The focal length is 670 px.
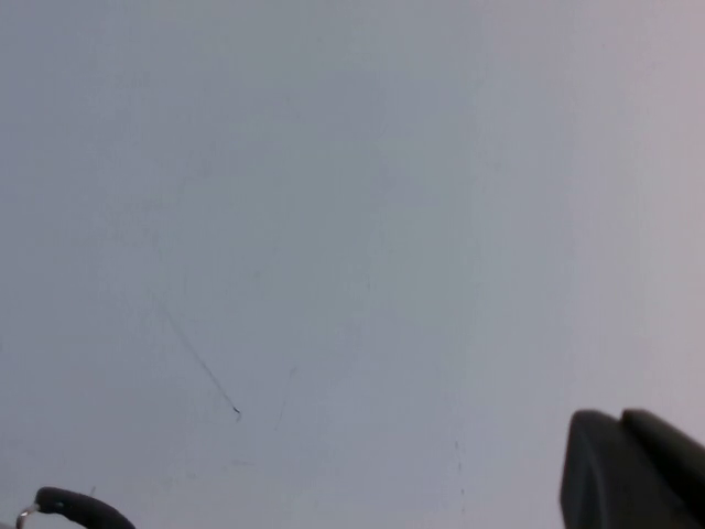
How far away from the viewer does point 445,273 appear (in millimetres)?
436

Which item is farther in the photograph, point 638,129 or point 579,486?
point 638,129

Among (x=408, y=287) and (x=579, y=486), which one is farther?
(x=408, y=287)

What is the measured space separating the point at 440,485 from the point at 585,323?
0.144 m

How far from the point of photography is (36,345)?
460mm

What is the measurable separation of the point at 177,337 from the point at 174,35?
198 mm

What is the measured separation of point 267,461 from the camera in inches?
17.99

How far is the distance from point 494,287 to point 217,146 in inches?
7.99

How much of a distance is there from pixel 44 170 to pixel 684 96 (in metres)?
0.412

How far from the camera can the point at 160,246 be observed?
448 millimetres

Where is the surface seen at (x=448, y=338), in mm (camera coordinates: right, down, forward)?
(65, 40, 440)

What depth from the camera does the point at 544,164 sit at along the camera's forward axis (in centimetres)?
42.5

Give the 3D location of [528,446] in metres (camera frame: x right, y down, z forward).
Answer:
(0.118, 0.111, 0.445)

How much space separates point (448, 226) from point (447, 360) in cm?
8.9

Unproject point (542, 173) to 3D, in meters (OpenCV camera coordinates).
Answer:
(0.122, -0.067, 0.426)

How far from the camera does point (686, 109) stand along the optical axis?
0.416m

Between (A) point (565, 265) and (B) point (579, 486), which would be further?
(A) point (565, 265)

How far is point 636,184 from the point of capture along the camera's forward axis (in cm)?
42.3

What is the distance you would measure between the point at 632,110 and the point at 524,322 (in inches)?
5.80

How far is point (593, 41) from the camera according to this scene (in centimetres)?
41.6

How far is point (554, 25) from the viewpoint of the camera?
1.366 feet
